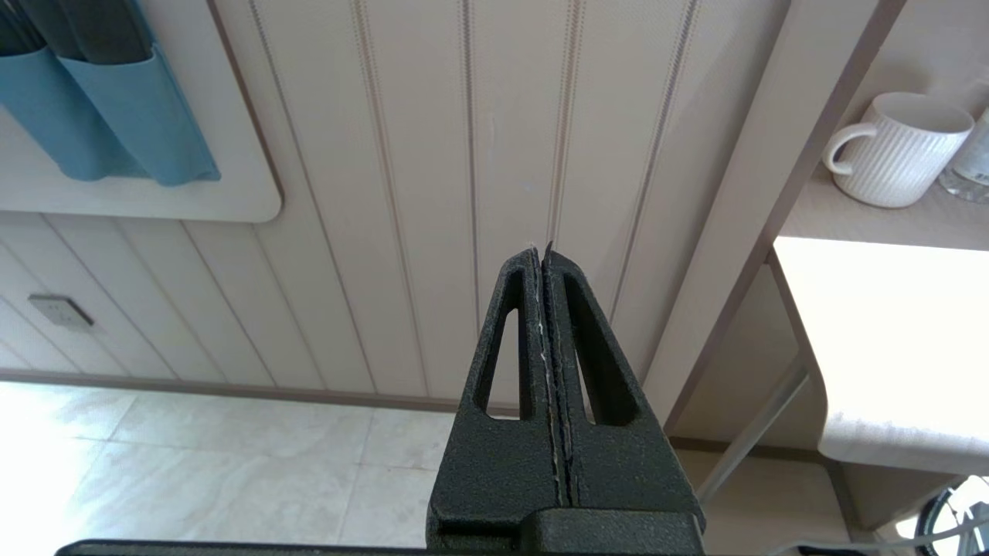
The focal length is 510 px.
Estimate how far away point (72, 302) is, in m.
0.920
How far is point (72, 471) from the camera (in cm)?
102.4
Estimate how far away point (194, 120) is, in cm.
61.1
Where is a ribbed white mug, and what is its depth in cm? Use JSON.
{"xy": [915, 128], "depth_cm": 50.2}
